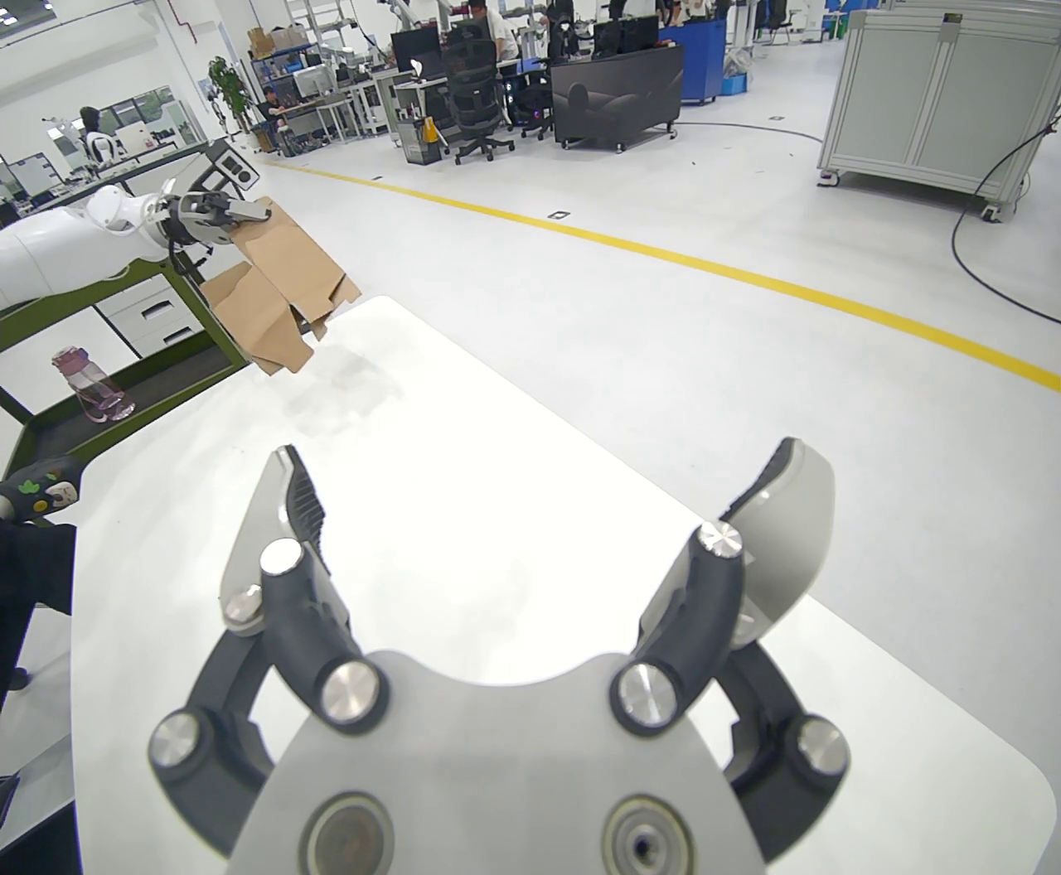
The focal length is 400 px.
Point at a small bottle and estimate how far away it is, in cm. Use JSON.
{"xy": [104, 402], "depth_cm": 85.8}
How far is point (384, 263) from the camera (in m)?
2.15
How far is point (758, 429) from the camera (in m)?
1.12
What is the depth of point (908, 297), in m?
1.41
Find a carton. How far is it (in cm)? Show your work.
Pixel: (285, 272)
Endpoints: (230, 333), (318, 245)
Apparent size = √((318 - 230)² + (333 - 245)²) = 124 px
True size ≈ 16.1 cm
Depth = focal length · true size / apparent size = 400 · 16.1 / 124 = 51.9 cm
